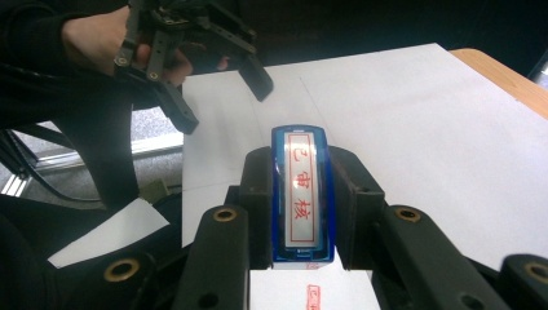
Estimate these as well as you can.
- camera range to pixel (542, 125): 37.9 cm.
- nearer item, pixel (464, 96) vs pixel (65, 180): Pixel (464, 96).
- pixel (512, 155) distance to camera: 34.4 cm.
